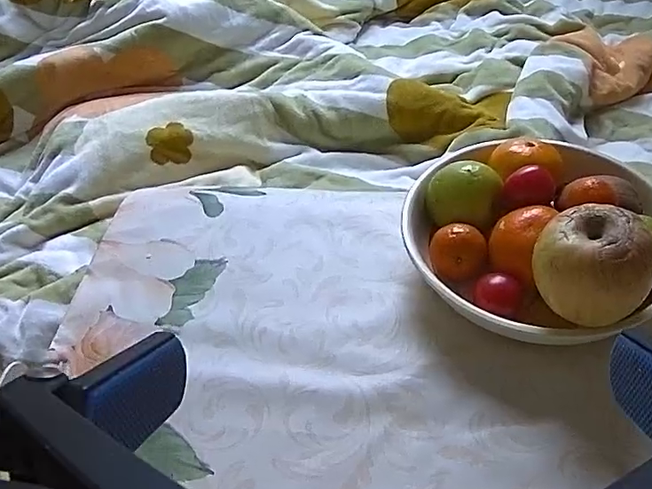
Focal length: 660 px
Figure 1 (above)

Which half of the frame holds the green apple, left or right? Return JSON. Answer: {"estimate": "right"}
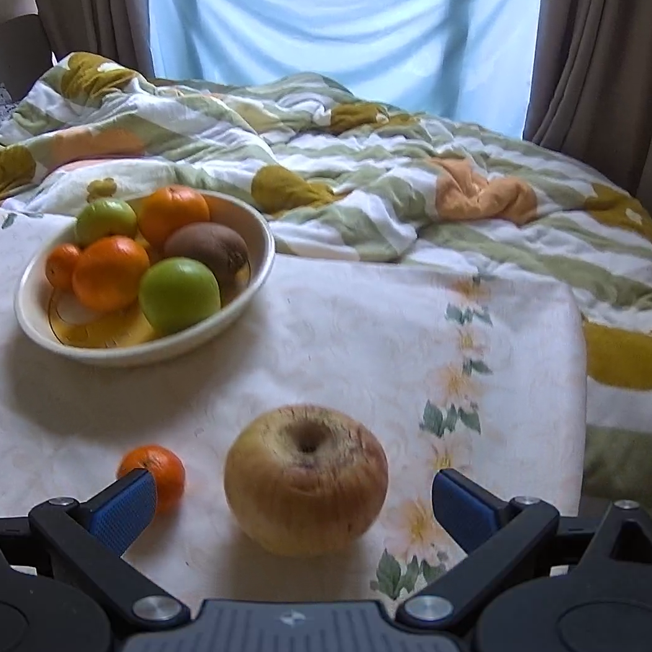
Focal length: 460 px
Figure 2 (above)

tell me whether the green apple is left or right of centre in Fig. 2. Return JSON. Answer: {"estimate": "left"}
